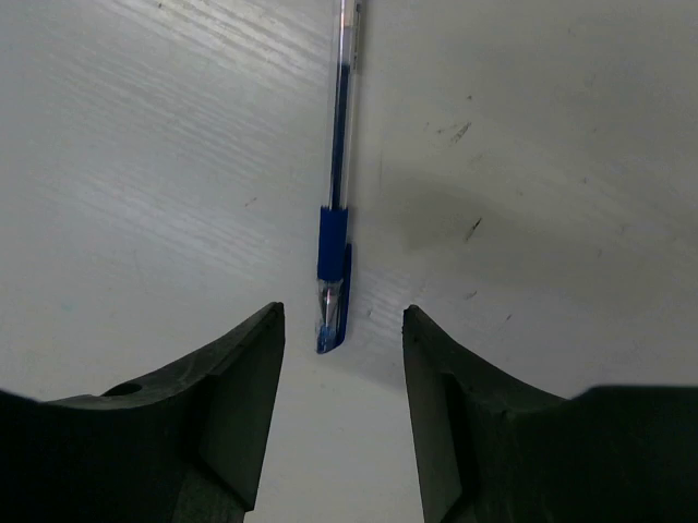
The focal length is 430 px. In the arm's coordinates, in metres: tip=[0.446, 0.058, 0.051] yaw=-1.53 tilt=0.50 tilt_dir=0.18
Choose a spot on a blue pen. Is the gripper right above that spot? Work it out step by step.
Blue pen: pixel (335, 250)
Spot straight below the gripper: (350, 280)
Gap right in the image ≈ -0.005 m
Gap up in the image ≈ 0.014 m
Image right, in the arm's axes = (cos(yaw), sin(yaw)) = (cos(-1.53), sin(-1.53)) = (0.041, -0.999)
Image up, in the arm's axes = (-sin(yaw), cos(yaw)) = (0.999, 0.041)
Move = gap right × image right + gap up × image up = -0.005 × (0.041, -0.999) + 0.014 × (0.999, 0.041) = (0.014, 0.006) m
Target = tip + move = (0.446, 0.058) + (0.014, 0.006) = (0.460, 0.064) m
Distance to move = √(0.014² + 0.006²) = 0.015 m
Lined up (within 0.02 m)? 0.015 < 0.02, so yes
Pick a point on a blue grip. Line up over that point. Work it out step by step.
Blue grip: pixel (333, 220)
Spot straight below the gripper: (350, 280)
Gap right in the image ≈ -0.006 m
Gap up in the image ≈ 0.026 m
Image right, in the arm's axes = (cos(yaw), sin(yaw)) = (cos(-1.53), sin(-1.53)) = (0.041, -0.999)
Image up, in the arm's axes = (-sin(yaw), cos(yaw)) = (0.999, 0.041)
Move = gap right × image right + gap up × image up = -0.006 × (0.041, -0.999) + 0.026 × (0.999, 0.041) = (0.026, 0.007) m
Target = tip + move = (0.446, 0.058) + (0.026, 0.007) = (0.472, 0.065) m
Distance to move = √(0.026² + 0.007²) = 0.027 m
Lined up before moving (within 0.02 m)? 0.027 ≥ 0.02, so no
